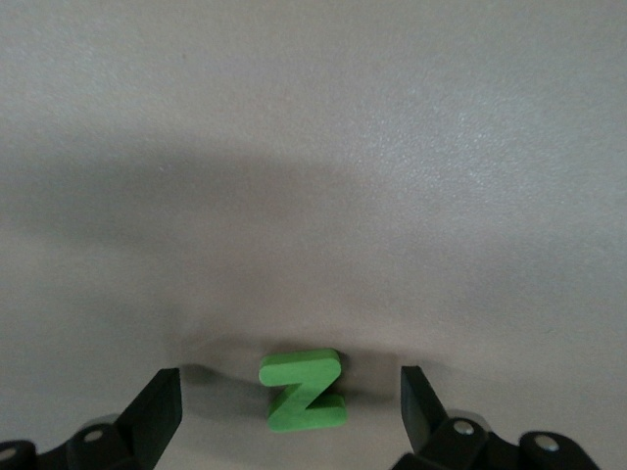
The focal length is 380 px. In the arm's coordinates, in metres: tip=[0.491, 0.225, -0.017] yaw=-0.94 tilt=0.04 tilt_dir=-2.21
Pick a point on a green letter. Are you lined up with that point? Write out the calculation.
Green letter: at (302, 391)
Going straight down, the gripper lands at: (290, 374)
Gap right in the picture: about 0.005 m
Gap up in the picture: about 0.004 m
Picture right, in the arm's axes = (cos(yaw), sin(yaw)) = (cos(-0.94), sin(-0.94)) = (0.590, -0.808)
Picture up, in the arm's axes = (-sin(yaw), cos(yaw)) = (0.808, 0.590)
Move = gap right * picture right + gap up * picture up = 0.005 * (0.590, -0.808) + 0.004 * (0.808, 0.590) = (0.006, -0.002) m
Target = tip + move = (0.491, 0.225) + (0.006, -0.002) = (0.497, 0.223) m
Length of the move = sqrt(0.006^2 + (-0.002)^2) = 0.006 m
Lined up (within 0.02 m)? 0.006 < 0.02, so yes
